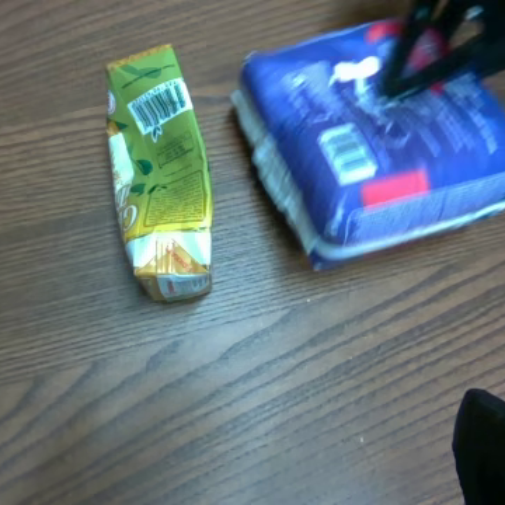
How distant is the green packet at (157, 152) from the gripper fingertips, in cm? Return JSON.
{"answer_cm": 17.0}
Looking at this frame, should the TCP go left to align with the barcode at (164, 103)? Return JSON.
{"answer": true}
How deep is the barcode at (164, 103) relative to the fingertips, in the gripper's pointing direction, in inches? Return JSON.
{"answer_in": 7.1}
